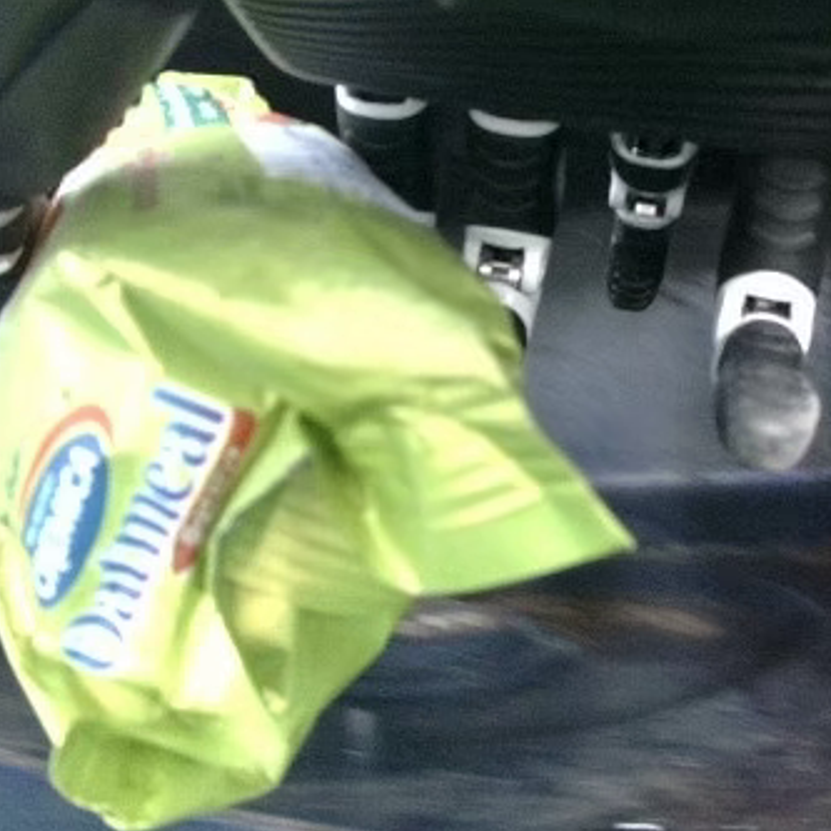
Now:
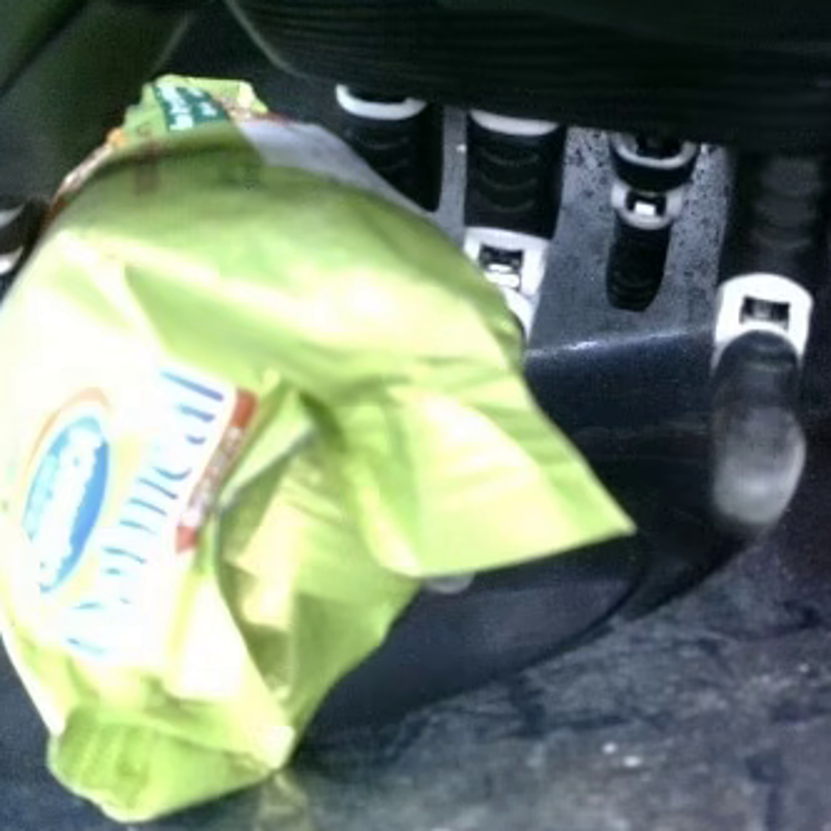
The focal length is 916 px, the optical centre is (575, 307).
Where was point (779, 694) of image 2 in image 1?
[772, 745]
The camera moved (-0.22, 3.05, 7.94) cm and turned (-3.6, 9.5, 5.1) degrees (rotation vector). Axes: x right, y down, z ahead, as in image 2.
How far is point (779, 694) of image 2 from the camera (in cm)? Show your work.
Same point in image 1: (772, 745)
Lens distortion: too large to triangulate
Estimated depth ≈ 7.3 cm
